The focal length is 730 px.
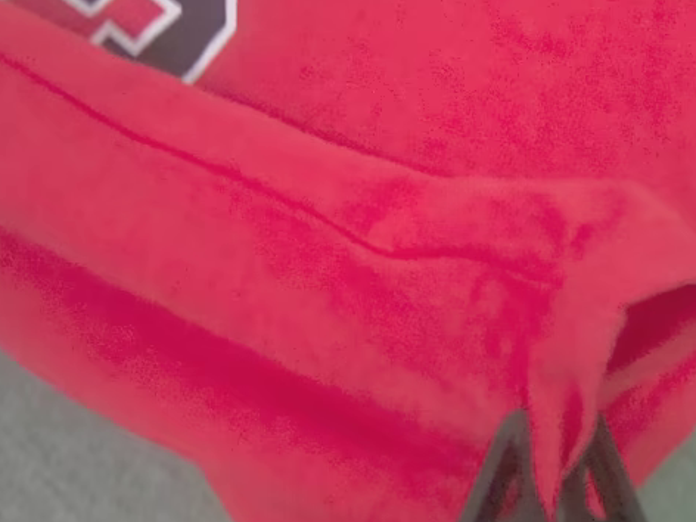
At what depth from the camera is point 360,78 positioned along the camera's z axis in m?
0.172

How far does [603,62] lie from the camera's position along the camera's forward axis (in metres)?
0.157

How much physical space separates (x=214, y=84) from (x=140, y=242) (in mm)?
43

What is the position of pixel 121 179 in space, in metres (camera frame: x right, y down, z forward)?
(-0.044, -0.016, 0.164)

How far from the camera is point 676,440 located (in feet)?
0.442

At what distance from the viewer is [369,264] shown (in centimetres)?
14.3

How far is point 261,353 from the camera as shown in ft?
0.487

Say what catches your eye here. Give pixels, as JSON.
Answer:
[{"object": "red hem", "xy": [625, 289]}]

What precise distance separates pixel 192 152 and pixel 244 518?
0.075 meters

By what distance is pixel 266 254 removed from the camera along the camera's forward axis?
151 millimetres

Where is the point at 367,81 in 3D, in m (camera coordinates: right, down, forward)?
(0.005, -0.040, 0.171)

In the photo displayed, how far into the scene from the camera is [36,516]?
0.556 ft

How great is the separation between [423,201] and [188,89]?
59mm

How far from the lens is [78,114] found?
17.2 centimetres

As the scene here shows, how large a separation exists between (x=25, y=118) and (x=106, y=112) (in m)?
0.018
